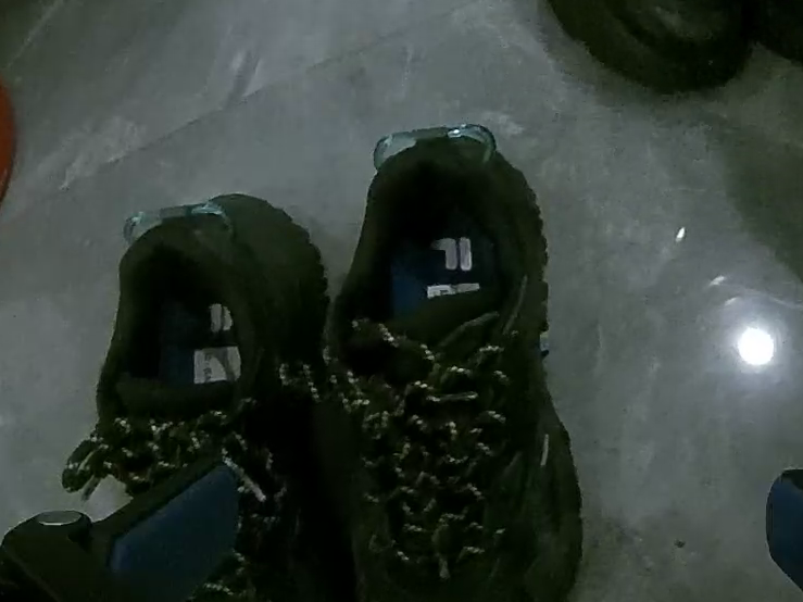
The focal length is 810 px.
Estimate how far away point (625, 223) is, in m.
0.438
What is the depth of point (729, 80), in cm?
46.1
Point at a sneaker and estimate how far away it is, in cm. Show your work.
Pixel: (442, 438)
Opposite edges: (320, 431), (549, 400)
Span in the image = sqrt((549 - 320)**2 + (431 - 400)**2) = 231 px
True span ~ 9.4 cm
Depth = focal length * true span / span in the image = 810 * 9.4 / 231 = 33.0 cm
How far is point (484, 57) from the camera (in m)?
0.474
